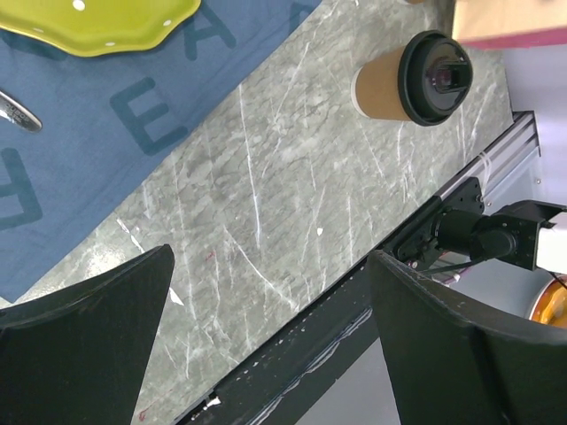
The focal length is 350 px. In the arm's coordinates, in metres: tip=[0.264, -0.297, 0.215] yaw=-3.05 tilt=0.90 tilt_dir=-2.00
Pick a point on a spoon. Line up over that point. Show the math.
Spoon: pixel (19, 119)
Where the gripper would land: (163, 207)
Offset right in the picture ≈ -0.103 m
Offset up in the picture ≈ 0.073 m
Picture right, in the arm's axes = (cos(yaw), sin(yaw)) = (cos(-3.05), sin(-3.05)) = (-0.996, -0.091)
Picture up, in the arm's axes = (-sin(yaw), cos(yaw)) = (0.091, -0.996)
Move = offset right · picture right + offset up · picture up = -0.103 · (-0.996, -0.091) + 0.073 · (0.091, -0.996) = (0.109, -0.063) m
New position = tip + move = (0.264, -0.297) + (0.109, -0.063) = (0.373, -0.360) m
Length of the move = √(0.109² + (-0.063)²) = 0.126 m
Lined up before the move (within 0.02 m)? 0.126 ≥ 0.02, so no
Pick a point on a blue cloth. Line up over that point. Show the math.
Blue cloth: pixel (115, 112)
Where the gripper would land: (163, 207)
Offset right in the picture ≈ -0.038 m
Offset up in the picture ≈ 0.082 m
Picture right, in the arm's axes = (cos(yaw), sin(yaw)) = (cos(-3.05), sin(-3.05)) = (-0.996, -0.091)
Picture up, in the arm's axes = (-sin(yaw), cos(yaw)) = (0.091, -0.996)
Move = offset right · picture right + offset up · picture up = -0.038 · (-0.996, -0.091) + 0.082 · (0.091, -0.996) = (0.045, -0.078) m
New position = tip + move = (0.264, -0.297) + (0.045, -0.078) = (0.309, -0.375) m
Length of the move = √(0.045² + (-0.078)²) = 0.090 m
Lined up before the move (within 0.02 m)? 0.090 ≥ 0.02, so no
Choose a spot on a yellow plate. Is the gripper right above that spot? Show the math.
Yellow plate: pixel (81, 27)
Where the gripper would land: (163, 207)
Offset right in the picture ≈ -0.058 m
Offset up in the picture ≈ 0.142 m
Picture right, in the arm's axes = (cos(yaw), sin(yaw)) = (cos(-3.05), sin(-3.05)) = (-0.996, -0.091)
Picture up, in the arm's axes = (-sin(yaw), cos(yaw)) = (0.091, -0.996)
Move = offset right · picture right + offset up · picture up = -0.058 · (-0.996, -0.091) + 0.142 · (0.091, -0.996) = (0.071, -0.136) m
New position = tip + move = (0.264, -0.297) + (0.071, -0.136) = (0.335, -0.433) m
Length of the move = √(0.071² + (-0.136)²) = 0.153 m
Lined up (within 0.02 m)? 0.153 ≥ 0.02, so no
